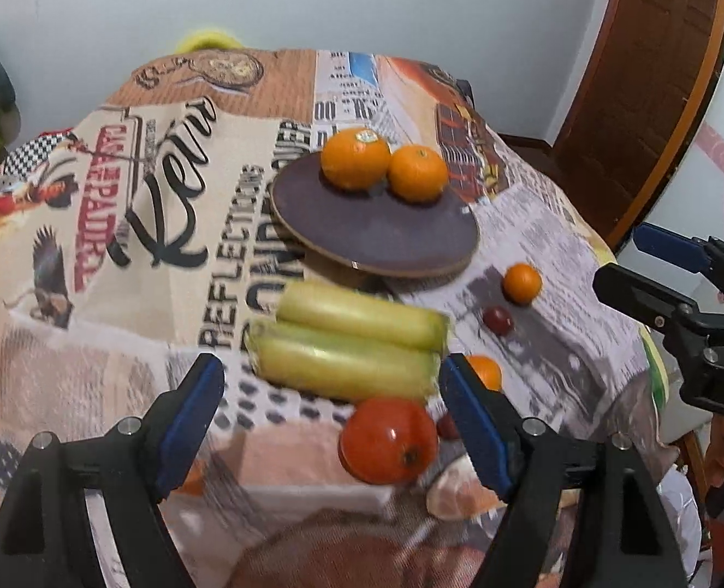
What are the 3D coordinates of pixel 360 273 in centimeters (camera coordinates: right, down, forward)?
(-0.1, -1.6, 26.4)

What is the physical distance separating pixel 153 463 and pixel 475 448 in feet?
0.263

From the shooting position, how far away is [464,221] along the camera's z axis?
314mm

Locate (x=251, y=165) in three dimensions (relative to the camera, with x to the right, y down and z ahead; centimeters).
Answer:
(-11.6, -13.7, 32.5)

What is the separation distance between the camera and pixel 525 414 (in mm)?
214

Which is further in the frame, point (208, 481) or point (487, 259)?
point (487, 259)

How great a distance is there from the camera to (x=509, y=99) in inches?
62.54

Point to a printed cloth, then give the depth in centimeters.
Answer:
(113, 244), 20.0 centimeters

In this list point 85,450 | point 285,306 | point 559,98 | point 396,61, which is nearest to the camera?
point 85,450

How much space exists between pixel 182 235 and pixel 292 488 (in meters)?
0.211

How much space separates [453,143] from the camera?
0.438 m

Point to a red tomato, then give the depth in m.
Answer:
(389, 438), 0.148 m

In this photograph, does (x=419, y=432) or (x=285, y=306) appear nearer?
(x=419, y=432)

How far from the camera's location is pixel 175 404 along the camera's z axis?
0.260 feet

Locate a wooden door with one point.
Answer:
(648, 81)

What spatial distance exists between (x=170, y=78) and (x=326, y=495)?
0.544m

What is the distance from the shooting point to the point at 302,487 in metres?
0.156

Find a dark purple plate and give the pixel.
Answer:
[386, 240]

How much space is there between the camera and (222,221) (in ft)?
0.867

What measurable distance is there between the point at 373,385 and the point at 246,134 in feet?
1.109

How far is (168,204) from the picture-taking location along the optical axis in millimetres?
259
